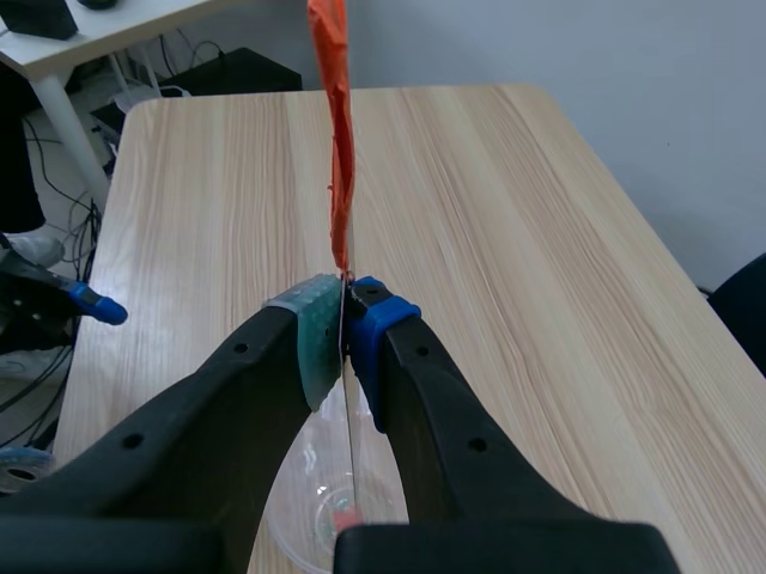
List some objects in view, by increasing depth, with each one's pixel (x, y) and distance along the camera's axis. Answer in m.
1. clear plastic cup: [316, 493], 0.341 m
2. white desk: [38, 60], 0.654 m

